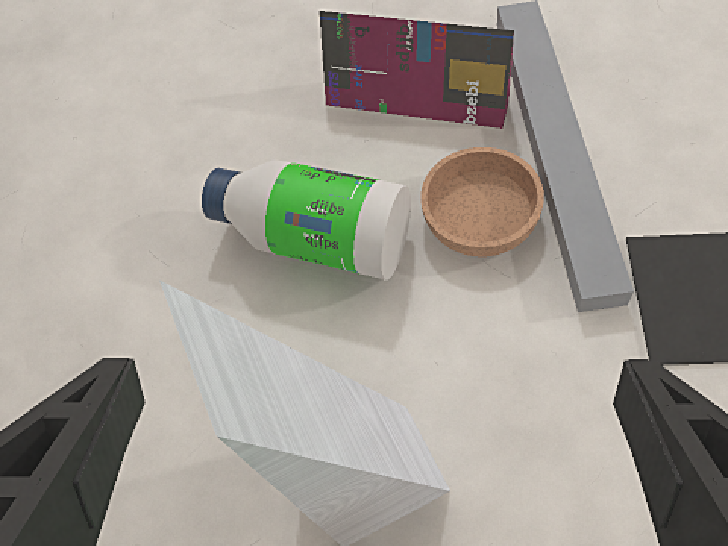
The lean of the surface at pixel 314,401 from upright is 17°.
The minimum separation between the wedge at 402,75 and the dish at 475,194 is 3.4cm.
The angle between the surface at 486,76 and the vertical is 21°.
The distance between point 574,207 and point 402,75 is 13.5cm.
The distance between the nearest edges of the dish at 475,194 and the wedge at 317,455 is 9.0cm.
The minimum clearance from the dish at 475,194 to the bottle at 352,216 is 0.6cm.
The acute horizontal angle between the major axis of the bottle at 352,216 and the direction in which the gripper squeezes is 18°.
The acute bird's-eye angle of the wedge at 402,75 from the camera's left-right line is 16°.
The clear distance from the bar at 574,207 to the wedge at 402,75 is 0.6cm.
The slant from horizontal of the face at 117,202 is 0°.
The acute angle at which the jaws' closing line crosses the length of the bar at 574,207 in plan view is 83°.
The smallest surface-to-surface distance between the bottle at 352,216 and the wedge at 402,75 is 7.6cm.
